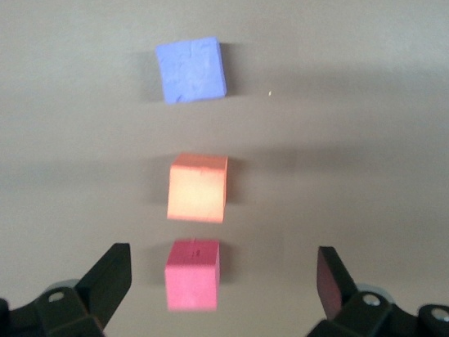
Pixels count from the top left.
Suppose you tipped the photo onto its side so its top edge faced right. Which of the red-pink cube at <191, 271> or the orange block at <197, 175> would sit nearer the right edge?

the orange block

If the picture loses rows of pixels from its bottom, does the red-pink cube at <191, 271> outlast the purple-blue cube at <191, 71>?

no

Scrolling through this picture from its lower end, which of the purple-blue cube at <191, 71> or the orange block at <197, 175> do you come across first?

the orange block

